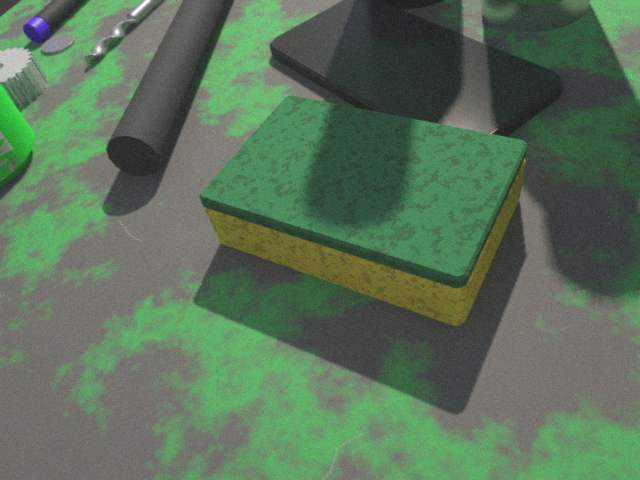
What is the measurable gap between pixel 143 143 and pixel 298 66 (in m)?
0.097

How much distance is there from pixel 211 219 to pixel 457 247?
97 millimetres

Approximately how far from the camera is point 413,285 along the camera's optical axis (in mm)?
181

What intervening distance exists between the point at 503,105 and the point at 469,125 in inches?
0.78

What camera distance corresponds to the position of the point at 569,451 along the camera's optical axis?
0.157 metres

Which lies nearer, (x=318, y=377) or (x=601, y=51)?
(x=318, y=377)

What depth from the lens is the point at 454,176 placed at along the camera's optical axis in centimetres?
19.5

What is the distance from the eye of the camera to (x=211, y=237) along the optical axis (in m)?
0.235

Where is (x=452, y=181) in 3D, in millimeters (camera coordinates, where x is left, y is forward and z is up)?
(-46, 193, 20)

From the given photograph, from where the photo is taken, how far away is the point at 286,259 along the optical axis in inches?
8.31

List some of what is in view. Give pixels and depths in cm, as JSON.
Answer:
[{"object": "phone", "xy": [416, 68], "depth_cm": 27.7}, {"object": "coin", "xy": [57, 44], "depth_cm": 37.6}]

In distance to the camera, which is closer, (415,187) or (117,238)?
(415,187)

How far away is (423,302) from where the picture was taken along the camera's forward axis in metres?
0.185

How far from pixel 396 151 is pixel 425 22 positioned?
0.132 meters

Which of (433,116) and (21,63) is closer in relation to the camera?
(433,116)

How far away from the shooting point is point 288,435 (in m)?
0.173

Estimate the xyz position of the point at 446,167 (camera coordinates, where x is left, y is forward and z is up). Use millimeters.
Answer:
(-45, 198, 26)

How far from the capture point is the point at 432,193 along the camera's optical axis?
191 mm
